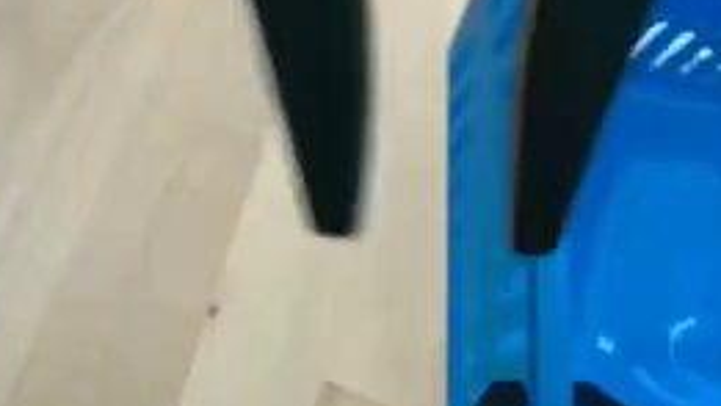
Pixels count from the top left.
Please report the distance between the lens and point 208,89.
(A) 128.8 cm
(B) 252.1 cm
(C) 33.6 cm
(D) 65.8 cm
C
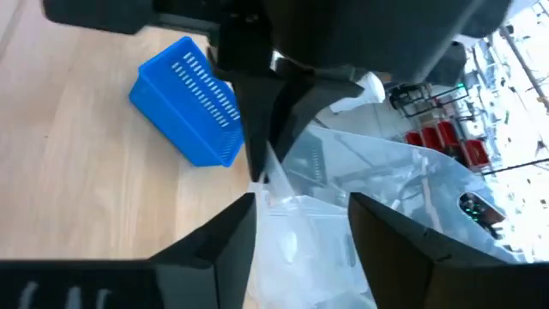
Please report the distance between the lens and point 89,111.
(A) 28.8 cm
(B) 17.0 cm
A
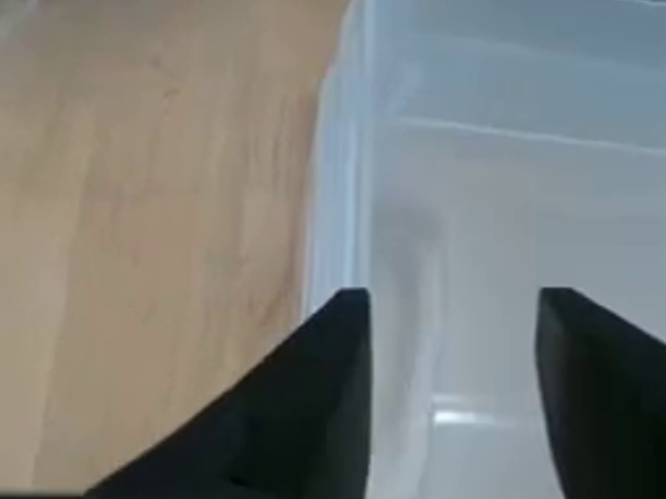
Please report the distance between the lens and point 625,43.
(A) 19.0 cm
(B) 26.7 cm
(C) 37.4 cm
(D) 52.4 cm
A
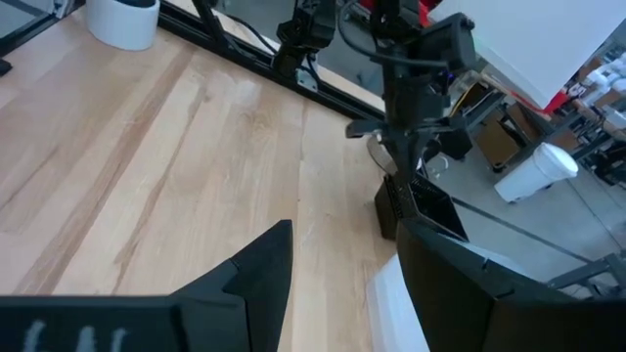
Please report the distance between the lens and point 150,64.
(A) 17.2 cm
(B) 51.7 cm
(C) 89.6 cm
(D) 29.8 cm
B
